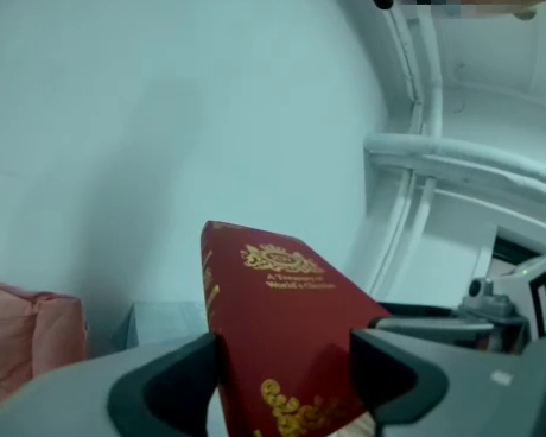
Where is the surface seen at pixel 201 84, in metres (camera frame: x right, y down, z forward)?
(-0.240, -0.459, 0.530)

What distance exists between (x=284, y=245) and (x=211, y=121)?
22.90 inches

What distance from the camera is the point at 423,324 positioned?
0.083 m

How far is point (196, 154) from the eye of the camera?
0.580m

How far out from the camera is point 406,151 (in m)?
1.122

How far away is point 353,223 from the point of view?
1.487 m

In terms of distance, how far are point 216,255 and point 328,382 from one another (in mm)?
122

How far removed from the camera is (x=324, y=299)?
12.9cm

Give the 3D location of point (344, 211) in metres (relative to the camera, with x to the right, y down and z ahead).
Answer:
(0.552, -0.059, 1.335)

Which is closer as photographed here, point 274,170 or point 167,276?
point 167,276

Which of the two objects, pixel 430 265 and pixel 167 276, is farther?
pixel 430 265

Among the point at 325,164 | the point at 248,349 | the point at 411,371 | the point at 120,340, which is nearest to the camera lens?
the point at 411,371

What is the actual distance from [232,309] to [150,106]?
634mm

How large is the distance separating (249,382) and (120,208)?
602mm

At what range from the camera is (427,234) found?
4.143 feet

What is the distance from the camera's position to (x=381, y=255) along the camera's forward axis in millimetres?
1277

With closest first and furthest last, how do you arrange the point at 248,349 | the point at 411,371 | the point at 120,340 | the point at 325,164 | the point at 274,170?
the point at 411,371 < the point at 248,349 < the point at 120,340 < the point at 274,170 < the point at 325,164

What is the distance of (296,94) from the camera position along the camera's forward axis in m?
0.797

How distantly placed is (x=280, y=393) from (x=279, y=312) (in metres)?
0.051

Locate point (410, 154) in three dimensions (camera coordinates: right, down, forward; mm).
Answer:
(1027, -515, 1154)

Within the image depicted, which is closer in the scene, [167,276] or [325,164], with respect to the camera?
[167,276]

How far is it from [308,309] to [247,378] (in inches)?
2.50

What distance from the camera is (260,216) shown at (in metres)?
0.812
